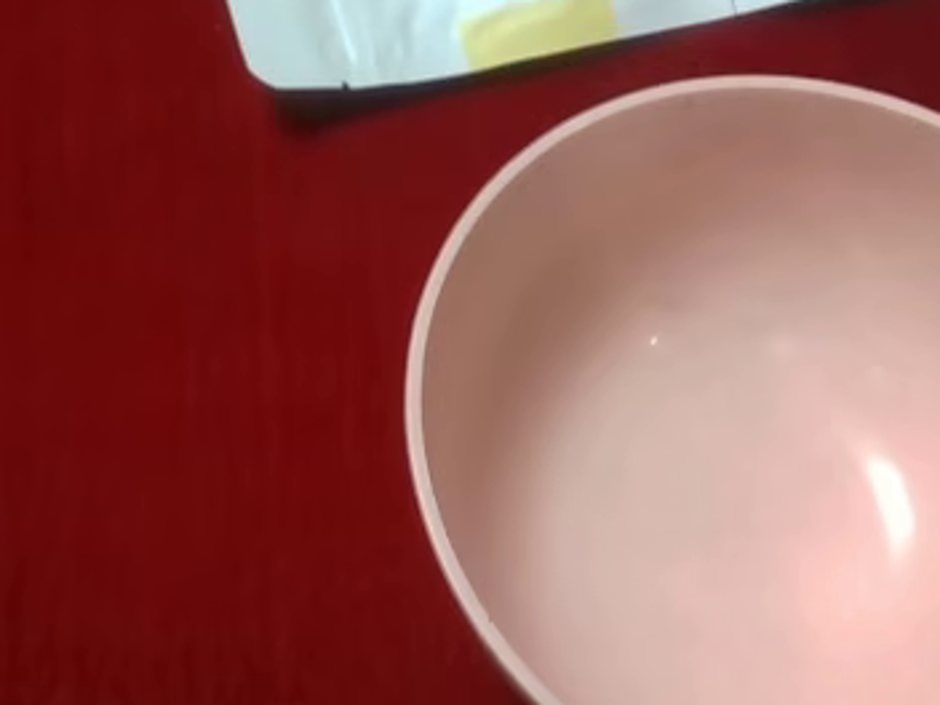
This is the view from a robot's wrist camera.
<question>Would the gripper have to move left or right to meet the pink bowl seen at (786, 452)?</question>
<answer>right</answer>
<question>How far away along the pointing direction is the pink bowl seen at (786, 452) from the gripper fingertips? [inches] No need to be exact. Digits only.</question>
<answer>8</answer>
